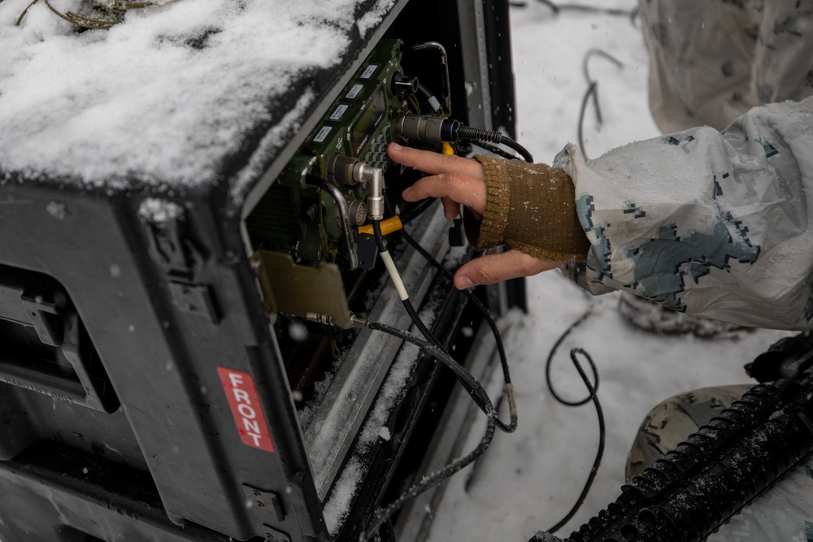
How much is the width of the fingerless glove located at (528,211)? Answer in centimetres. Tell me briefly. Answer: Maybe 7 centimeters.
